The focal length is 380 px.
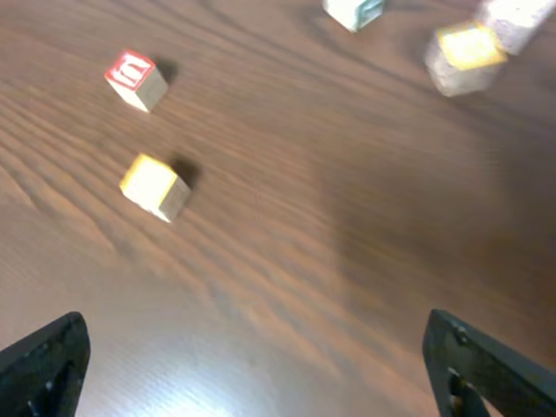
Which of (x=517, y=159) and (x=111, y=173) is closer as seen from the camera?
(x=517, y=159)

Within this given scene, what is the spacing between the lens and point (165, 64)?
0.32 m

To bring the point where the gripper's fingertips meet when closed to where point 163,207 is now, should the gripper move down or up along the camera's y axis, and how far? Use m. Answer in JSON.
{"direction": "up", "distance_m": 0.035}

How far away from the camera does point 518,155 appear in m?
0.26

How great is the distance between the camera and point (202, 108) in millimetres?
301

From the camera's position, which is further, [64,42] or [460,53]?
[64,42]

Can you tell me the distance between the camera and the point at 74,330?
0.279 feet

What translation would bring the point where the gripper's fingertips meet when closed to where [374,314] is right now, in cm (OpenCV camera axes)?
(6.7, 3.2, 14.5)

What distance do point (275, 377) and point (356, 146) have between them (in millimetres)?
166

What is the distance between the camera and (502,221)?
0.25 meters

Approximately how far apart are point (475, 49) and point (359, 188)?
0.12 metres

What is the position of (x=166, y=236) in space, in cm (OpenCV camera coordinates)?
(-8.2, 2.1, 27.0)

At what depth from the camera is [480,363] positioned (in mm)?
76

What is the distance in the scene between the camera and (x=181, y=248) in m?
0.27

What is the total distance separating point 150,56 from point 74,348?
300mm

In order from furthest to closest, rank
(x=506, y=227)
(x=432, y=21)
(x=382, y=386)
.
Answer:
(x=432, y=21)
(x=506, y=227)
(x=382, y=386)

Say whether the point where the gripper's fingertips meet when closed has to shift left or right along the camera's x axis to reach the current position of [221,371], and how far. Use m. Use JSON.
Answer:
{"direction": "left", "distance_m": 0.029}

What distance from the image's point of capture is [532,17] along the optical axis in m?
0.26

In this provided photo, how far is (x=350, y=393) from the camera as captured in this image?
0.745ft

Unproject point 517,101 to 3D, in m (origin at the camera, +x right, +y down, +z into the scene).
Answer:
(0.166, -0.075, 0.274)

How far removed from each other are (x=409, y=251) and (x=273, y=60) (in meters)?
0.18

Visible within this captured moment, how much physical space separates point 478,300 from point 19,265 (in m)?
0.33

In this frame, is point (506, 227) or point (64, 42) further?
point (64, 42)

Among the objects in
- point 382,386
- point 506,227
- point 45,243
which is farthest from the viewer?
point 45,243

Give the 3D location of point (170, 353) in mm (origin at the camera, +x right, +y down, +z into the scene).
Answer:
(-71, 97, 245)

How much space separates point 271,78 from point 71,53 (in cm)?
19.7

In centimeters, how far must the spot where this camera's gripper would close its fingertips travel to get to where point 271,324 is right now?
15.5
